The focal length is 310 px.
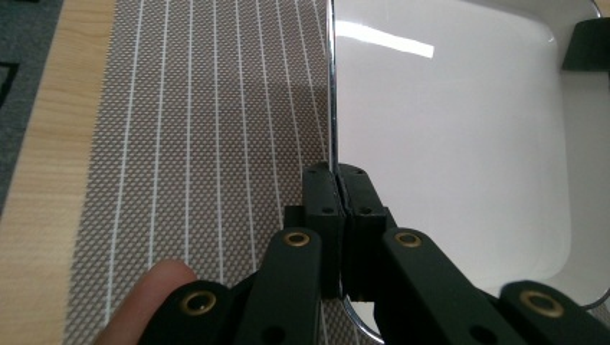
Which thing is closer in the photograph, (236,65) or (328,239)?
(328,239)

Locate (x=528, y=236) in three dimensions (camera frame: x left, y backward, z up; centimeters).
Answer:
(-10.7, -14.7, -3.1)

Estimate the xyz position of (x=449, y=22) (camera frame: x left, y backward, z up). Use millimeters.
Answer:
(-76, -161, 78)

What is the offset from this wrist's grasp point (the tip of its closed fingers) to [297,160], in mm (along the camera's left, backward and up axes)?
(14, -39, 12)

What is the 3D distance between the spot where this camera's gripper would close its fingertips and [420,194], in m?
0.043

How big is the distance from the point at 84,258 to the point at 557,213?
0.215 m

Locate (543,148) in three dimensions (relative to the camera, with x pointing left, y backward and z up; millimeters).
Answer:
(-127, -163, 12)

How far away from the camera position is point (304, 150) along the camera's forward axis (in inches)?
6.10

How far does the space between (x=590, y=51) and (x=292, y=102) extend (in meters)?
0.144

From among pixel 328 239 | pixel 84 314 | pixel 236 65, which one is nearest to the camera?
pixel 328 239

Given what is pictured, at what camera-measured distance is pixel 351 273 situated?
8.1cm

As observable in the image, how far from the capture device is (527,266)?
0.141 m

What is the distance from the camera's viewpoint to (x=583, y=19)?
0.155 meters

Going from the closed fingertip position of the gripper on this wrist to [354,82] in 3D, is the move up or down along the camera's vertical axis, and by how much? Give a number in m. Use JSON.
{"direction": "up", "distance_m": 0.045}

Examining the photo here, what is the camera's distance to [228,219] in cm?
13.1

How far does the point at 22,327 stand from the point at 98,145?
68 mm

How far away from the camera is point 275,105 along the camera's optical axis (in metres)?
0.162

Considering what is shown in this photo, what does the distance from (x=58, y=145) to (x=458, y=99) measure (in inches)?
7.14

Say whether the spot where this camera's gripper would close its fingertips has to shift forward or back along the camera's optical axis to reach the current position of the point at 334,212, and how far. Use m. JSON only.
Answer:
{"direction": "back", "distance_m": 0.034}

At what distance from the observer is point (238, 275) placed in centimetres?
12.3

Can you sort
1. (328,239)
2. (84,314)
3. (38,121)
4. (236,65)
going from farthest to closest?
(236,65) > (38,121) > (84,314) > (328,239)

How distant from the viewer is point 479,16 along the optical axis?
165mm

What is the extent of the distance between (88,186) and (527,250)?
194mm

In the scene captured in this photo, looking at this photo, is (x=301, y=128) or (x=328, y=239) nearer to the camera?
(x=328, y=239)

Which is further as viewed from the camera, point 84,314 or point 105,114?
point 105,114

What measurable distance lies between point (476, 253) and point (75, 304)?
0.157 metres

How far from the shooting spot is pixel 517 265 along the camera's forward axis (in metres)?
0.139
